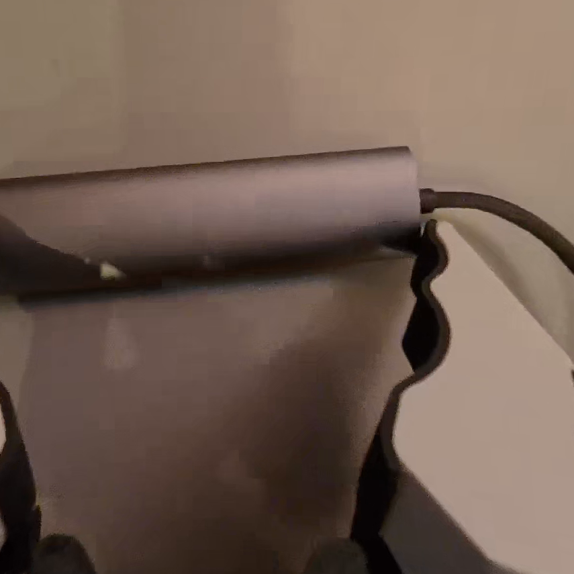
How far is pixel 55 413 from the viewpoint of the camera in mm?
132

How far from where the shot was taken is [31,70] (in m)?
0.142

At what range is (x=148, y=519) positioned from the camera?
5.25 inches

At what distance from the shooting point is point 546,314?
16.2cm

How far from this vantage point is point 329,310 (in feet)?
0.492

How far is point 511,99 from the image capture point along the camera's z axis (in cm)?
16.9

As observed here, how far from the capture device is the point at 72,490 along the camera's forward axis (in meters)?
0.130

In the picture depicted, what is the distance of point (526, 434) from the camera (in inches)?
3.20

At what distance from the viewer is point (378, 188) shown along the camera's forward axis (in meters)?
0.138
